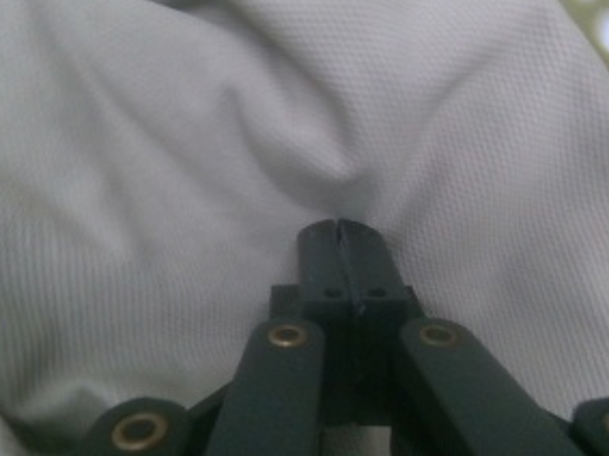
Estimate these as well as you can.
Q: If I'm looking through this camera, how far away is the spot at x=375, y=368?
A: 3.2 inches
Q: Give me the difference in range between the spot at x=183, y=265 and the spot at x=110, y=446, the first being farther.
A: 2.4 inches
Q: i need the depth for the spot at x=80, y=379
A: 4.4 inches
